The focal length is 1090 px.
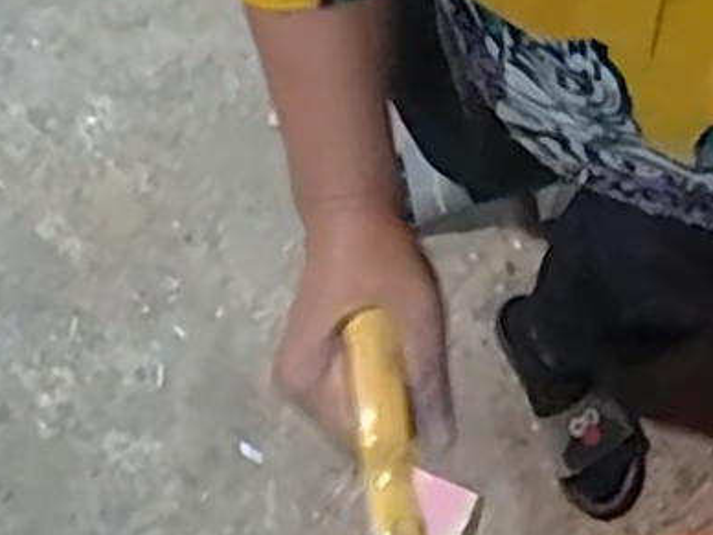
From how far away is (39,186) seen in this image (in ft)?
4.192

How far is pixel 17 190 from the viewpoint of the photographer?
1.274 metres

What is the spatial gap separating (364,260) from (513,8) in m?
0.138

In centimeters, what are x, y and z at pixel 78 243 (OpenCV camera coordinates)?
(-32.1, -2.9, 125.1)

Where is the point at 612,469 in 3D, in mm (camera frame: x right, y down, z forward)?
(270, 211, 1189)

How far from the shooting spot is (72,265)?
124.5 centimetres

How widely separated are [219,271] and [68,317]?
0.581 ft

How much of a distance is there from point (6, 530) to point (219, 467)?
0.238 meters

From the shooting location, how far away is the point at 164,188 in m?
1.278

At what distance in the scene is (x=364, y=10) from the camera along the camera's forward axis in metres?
0.450

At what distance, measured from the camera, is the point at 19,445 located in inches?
47.84

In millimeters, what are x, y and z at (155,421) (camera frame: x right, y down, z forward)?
(-223, 168, 1218)

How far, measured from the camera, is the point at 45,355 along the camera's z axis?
123.2 centimetres

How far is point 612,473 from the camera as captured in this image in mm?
1189

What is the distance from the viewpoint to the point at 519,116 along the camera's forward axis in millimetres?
519
